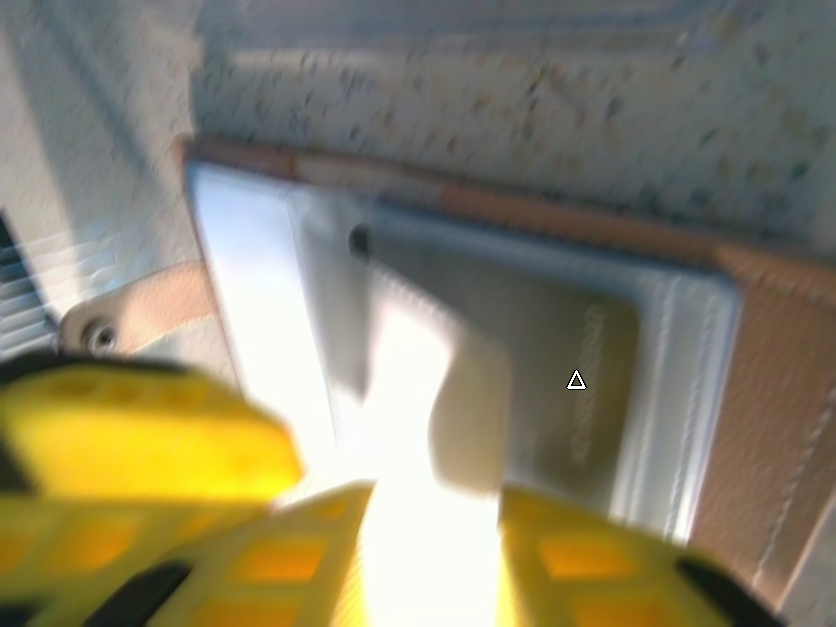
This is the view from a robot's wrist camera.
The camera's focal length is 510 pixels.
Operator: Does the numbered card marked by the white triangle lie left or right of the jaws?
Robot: right
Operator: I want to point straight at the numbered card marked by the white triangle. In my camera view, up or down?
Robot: up
